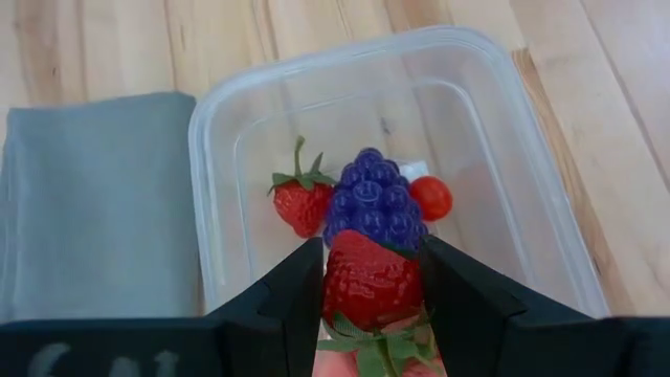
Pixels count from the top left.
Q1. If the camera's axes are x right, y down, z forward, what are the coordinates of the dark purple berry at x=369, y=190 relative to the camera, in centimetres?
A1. (1.4, -0.1, 15.2)

